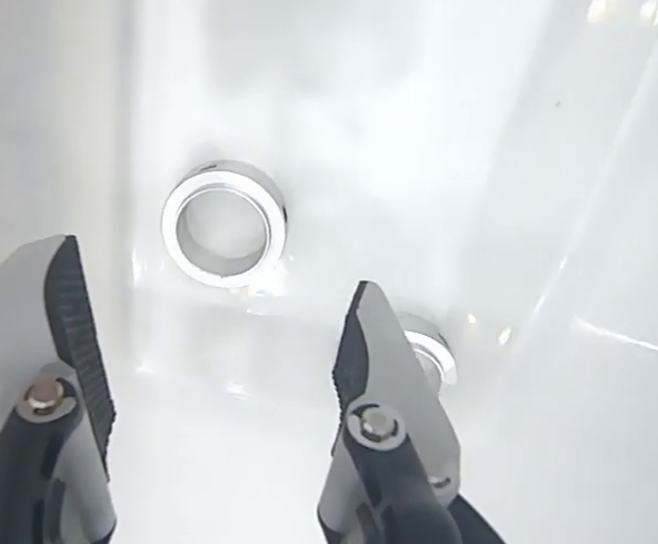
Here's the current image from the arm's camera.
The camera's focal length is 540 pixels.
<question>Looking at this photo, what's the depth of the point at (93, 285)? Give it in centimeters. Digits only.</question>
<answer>22.6</answer>
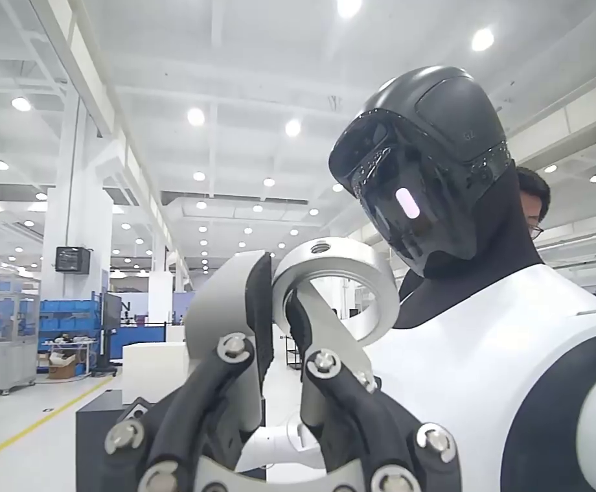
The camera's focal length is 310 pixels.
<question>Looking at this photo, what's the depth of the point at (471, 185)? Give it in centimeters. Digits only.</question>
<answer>33.2</answer>
